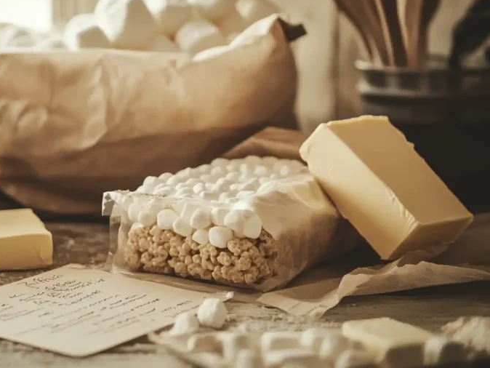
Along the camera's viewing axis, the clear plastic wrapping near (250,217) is 73 centimeters out.
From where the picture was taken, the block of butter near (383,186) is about 76 centimeters away.
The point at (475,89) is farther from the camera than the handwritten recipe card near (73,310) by 15 centimeters.
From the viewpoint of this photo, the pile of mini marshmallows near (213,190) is 78 centimeters away.
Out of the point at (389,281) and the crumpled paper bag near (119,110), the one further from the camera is the crumpled paper bag near (119,110).
